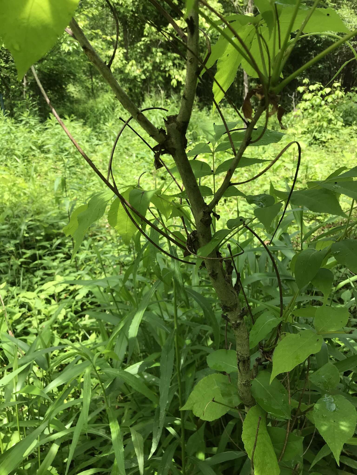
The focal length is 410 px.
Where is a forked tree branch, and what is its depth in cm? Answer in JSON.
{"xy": [115, 84], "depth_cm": 54.4}
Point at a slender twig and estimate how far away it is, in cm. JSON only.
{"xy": [96, 170], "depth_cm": 64.2}
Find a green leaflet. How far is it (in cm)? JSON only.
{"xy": [231, 62], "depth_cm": 64.5}
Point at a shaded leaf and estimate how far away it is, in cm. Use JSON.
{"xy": [294, 350], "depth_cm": 61.5}
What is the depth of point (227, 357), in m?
0.828
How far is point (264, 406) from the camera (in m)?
0.721
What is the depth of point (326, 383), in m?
0.735
